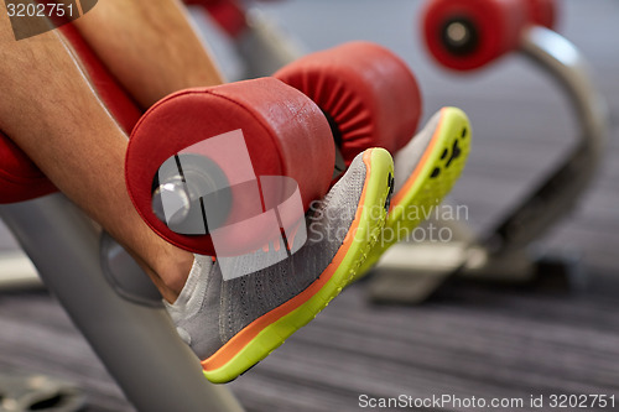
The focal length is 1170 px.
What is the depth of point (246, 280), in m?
1.277
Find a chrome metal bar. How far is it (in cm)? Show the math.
Pixel: (581, 155)
Edge pixels: (524, 246), (576, 48)
Apparent span = sqrt((576 - 524)**2 + (246 - 48)**2) = 205 px
True span ~ 36.6 cm
Distance from the camera = focal length * true span / apparent span = 1170 * 36.6 / 205 = 208.9 cm
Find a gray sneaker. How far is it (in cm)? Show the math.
Pixel: (287, 282)
Edge pixels: (198, 354), (391, 181)
Apparent span = sqrt((391 - 198)**2 + (354 - 181)**2) = 259 px
True span ~ 28.2 cm
Distance from the camera = focal length * true span / apparent span = 1170 * 28.2 / 259 = 127.4 cm
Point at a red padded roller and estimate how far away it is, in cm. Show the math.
Pixel: (224, 113)
Edge pixels: (128, 160), (328, 128)
Apparent span = sqrt((328 - 128)**2 + (160 - 128)**2) = 203 px
True span ~ 20.1 cm
Distance from the camera = focal length * true span / apparent span = 1170 * 20.1 / 203 = 115.8 cm
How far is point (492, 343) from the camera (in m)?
1.908
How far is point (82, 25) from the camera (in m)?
1.464
